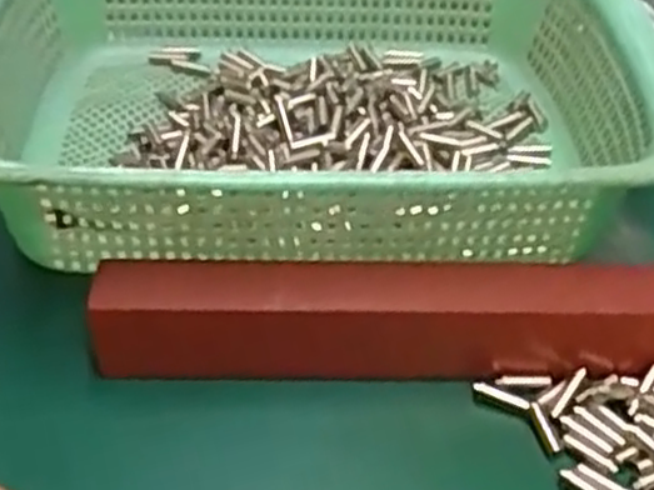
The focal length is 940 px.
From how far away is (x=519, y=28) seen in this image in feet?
1.646

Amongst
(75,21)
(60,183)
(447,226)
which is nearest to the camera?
(60,183)

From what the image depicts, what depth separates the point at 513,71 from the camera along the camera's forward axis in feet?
1.653

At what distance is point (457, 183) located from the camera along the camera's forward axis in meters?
0.324

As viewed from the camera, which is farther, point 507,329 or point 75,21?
point 75,21

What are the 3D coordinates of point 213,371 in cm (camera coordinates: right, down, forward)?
(-4.2, 4.7, 35.4)

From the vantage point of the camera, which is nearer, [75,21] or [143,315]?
[143,315]

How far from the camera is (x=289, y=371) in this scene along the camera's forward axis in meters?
0.356

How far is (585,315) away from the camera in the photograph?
0.339 m

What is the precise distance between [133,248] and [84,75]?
0.511 ft

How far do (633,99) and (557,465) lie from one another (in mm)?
158

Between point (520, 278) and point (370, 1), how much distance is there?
215 mm

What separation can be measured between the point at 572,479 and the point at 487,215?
0.099 meters

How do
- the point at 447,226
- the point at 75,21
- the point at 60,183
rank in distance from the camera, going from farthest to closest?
the point at 75,21 → the point at 447,226 → the point at 60,183

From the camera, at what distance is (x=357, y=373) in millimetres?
357

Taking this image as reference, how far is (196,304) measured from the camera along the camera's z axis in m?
0.334

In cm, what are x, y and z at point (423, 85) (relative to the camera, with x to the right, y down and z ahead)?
(5.0, -8.3, 48.6)

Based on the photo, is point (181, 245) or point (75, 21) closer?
point (181, 245)

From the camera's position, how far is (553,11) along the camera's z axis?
480 millimetres

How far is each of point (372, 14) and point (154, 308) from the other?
24.2 centimetres

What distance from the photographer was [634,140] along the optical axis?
0.382 m

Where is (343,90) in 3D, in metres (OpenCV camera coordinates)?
(0.008, -0.077, 0.466)

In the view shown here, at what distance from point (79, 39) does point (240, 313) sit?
0.223 meters
